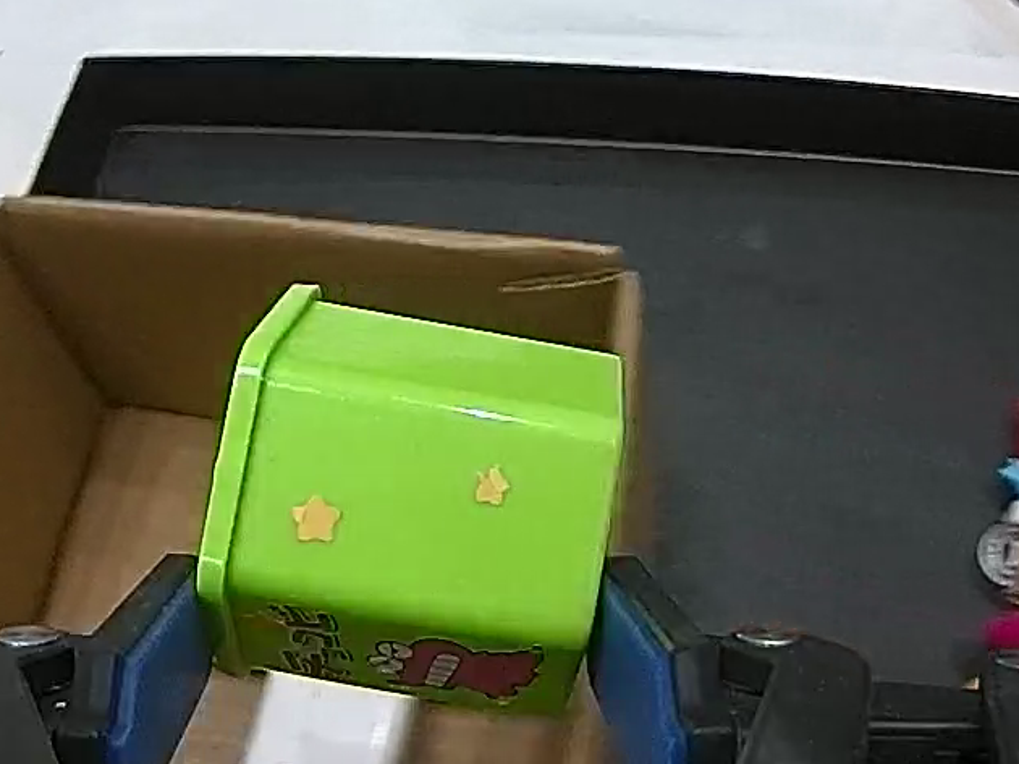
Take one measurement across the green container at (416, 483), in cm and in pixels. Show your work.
Real span: about 4.1 cm
Edge pixels: (215, 469), (607, 537)
Apparent span = sqrt((607 - 215)^2 + (537 - 469)^2) = 398 px
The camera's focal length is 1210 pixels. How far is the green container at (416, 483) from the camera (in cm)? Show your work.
Distance from the camera = focal length * real span / apparent span = 1210 * 4.1 / 398 = 12.5 cm
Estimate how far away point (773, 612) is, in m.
0.298
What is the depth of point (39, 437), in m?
0.299
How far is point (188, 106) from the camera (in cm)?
39.2
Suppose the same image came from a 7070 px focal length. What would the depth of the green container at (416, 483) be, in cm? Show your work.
Distance from the camera = focal length * real span / apparent span = 7070 * 4.1 / 398 = 72.8 cm
